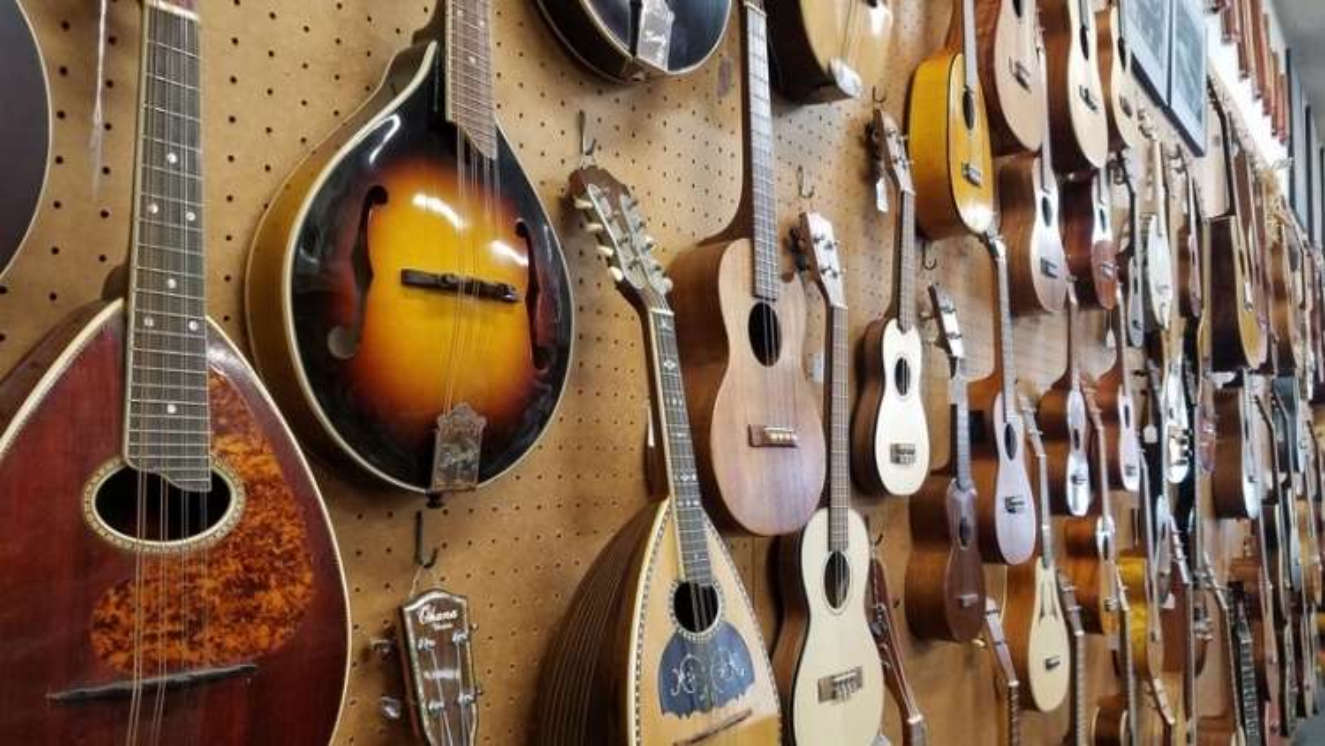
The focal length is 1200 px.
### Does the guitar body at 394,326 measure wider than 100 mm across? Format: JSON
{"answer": true}

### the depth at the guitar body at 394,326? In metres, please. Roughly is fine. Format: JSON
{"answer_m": 0.95}

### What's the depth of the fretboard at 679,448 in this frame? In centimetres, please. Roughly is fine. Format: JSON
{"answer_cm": 116}

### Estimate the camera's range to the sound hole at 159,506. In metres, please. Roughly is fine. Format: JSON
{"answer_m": 0.79}

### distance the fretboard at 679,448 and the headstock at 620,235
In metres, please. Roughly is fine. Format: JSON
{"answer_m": 0.21}

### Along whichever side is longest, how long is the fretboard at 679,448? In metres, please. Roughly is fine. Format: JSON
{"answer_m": 0.26}

